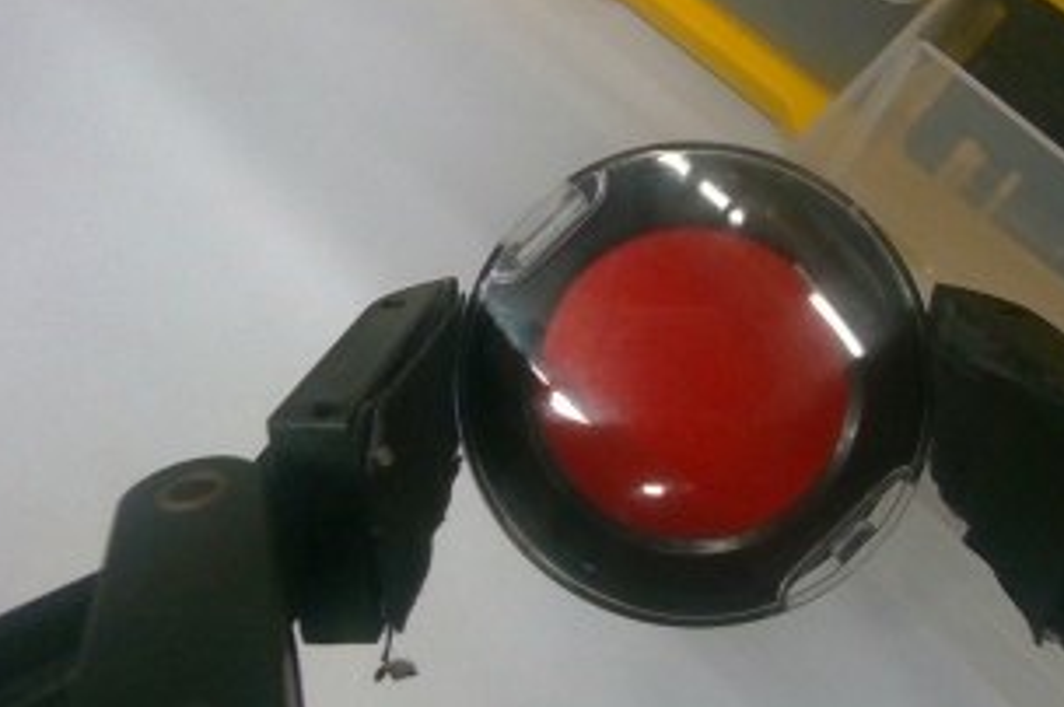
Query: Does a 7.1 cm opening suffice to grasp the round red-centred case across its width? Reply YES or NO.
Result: YES.
